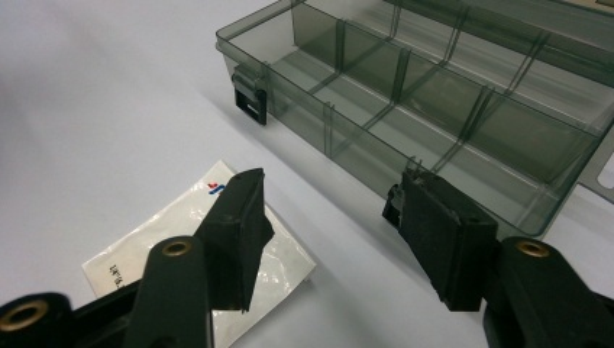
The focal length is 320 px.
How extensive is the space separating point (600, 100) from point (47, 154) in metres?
0.334

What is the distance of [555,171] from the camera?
153 millimetres

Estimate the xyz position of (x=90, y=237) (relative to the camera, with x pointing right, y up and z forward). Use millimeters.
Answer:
(-112, -33, 162)

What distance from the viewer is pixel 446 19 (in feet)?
0.701

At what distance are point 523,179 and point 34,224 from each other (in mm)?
263

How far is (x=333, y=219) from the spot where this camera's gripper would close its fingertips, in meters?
0.052

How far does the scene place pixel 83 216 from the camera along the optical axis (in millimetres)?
169

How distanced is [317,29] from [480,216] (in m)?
0.185

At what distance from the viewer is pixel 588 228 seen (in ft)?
0.495

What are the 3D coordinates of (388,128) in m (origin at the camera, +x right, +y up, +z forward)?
(0.051, 0.028, 0.194)

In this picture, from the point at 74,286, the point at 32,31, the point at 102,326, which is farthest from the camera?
the point at 32,31

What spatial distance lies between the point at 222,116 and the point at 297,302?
0.424 feet

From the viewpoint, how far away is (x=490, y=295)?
0.068 m

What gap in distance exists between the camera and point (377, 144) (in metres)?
0.138

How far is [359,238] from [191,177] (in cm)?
10.0

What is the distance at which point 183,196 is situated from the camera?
16.8 centimetres

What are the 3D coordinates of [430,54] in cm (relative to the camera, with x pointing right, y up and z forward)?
(9.3, 8.9, 23.6)

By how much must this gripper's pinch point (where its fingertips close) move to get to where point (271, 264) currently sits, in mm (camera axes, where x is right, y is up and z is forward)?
(-24, -34, 28)

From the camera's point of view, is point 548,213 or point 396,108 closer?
point 548,213

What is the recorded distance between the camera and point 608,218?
15.4 cm

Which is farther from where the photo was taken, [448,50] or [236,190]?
[448,50]

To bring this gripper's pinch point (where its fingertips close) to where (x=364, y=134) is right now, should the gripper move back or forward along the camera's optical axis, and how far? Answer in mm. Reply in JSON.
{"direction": "forward", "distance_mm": 29}

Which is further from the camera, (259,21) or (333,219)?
(259,21)

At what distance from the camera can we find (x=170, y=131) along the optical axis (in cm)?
20.4

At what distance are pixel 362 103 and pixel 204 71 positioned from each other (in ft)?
0.403

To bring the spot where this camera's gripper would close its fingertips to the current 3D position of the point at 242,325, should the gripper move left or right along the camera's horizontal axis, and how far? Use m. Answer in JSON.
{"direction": "left", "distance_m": 0.035}

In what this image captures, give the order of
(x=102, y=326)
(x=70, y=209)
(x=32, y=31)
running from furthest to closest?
1. (x=32, y=31)
2. (x=70, y=209)
3. (x=102, y=326)
